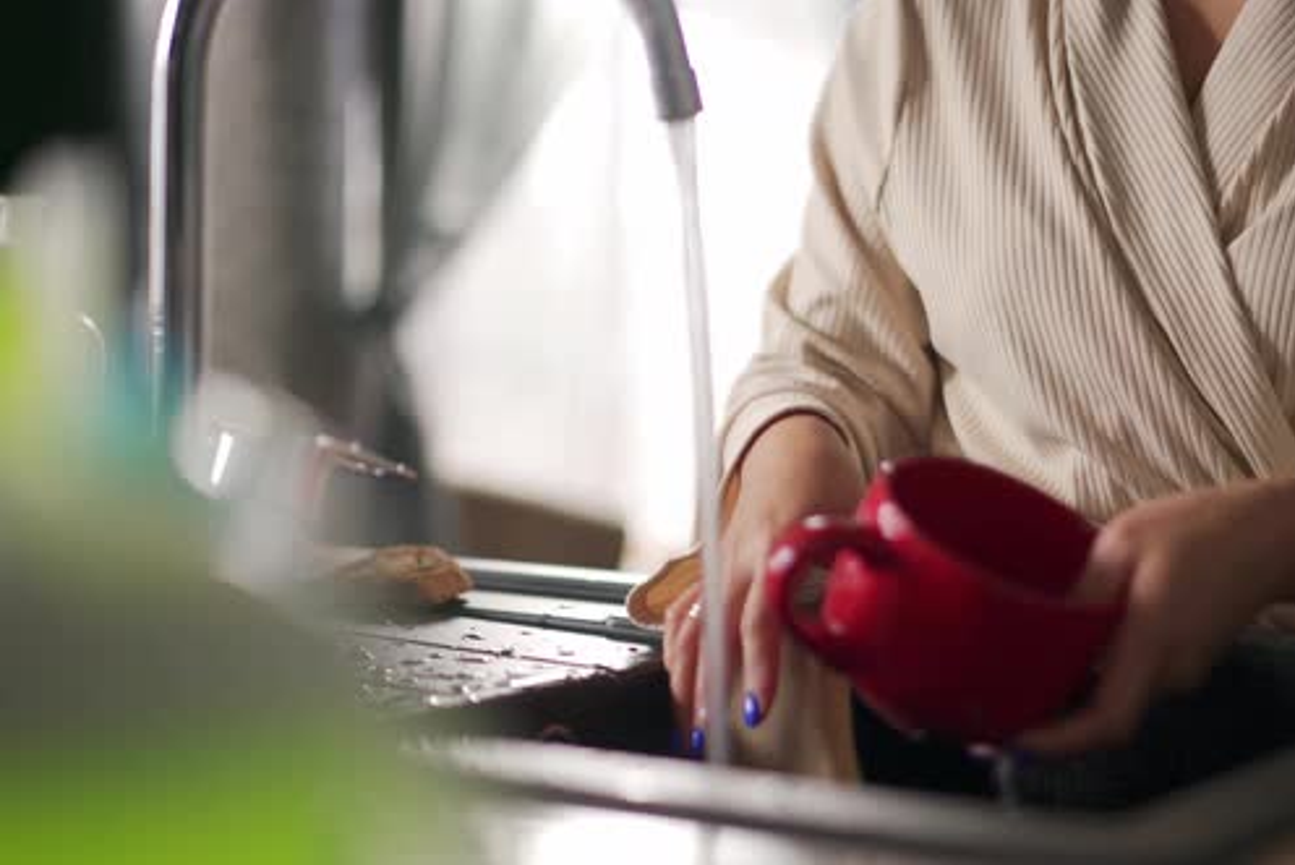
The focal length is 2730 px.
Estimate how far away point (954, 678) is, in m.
1.032
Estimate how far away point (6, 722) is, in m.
0.590
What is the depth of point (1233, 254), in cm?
136.7
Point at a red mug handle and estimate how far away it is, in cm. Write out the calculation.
Location: (797, 568)
Endpoints: (808, 644), (826, 516)
Apparent size = sqrt((826 - 808)**2 + (644 - 516)**2) = 129 px
Actual size ~ 4.9 cm
Distance from the camera = focal length * actual size / apparent size = 2730 * 4.9 / 129 = 103.7 cm
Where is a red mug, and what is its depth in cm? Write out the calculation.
Location: (949, 599)
Endpoints: (774, 547), (1105, 644)
Apparent size = sqrt((1105 - 774)**2 + (644 - 547)**2) = 345 px
Actual size ~ 13.2 cm
Distance from the camera = focal length * actual size / apparent size = 2730 * 13.2 / 345 = 104.5 cm
